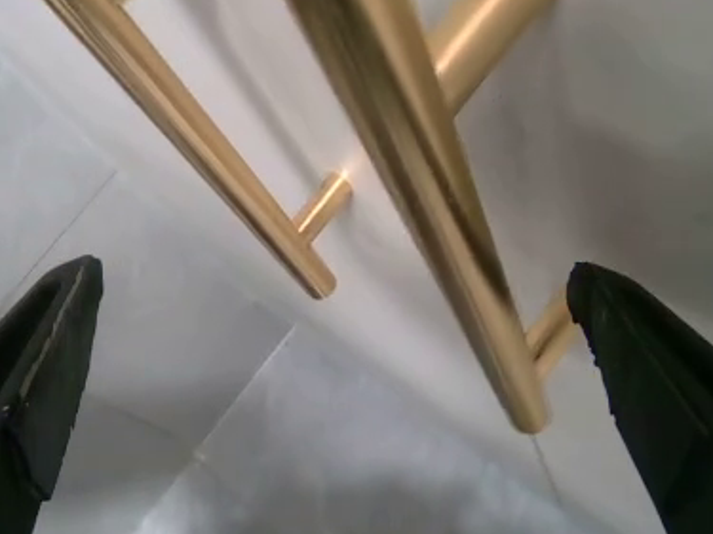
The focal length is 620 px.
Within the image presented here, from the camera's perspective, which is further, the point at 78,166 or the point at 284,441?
the point at 284,441

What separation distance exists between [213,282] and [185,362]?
0.402 ft

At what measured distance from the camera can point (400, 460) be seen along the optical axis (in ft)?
2.665

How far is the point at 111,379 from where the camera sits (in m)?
0.752

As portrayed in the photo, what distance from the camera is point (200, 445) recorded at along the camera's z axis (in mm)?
923

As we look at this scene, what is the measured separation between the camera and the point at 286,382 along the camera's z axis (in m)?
0.922

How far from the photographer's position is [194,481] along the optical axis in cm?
92.2

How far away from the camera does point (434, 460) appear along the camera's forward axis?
0.795 m

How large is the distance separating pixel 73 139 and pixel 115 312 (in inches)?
8.49

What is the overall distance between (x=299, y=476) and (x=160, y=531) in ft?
0.814

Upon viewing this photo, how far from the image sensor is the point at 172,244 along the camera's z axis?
0.729m

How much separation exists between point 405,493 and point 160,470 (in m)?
0.363

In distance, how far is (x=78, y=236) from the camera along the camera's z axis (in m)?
0.643

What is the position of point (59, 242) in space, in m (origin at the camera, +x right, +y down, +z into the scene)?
(-0.314, -0.026, 0.632)

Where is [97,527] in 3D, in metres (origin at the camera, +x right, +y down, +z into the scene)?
(-0.370, 0.374, 0.842)

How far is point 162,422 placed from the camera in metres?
0.846

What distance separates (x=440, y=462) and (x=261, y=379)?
0.990ft

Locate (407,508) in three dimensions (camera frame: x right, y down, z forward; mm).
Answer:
(64, 308, 788)

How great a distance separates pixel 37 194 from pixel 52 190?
0.015 metres

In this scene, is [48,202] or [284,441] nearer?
[48,202]
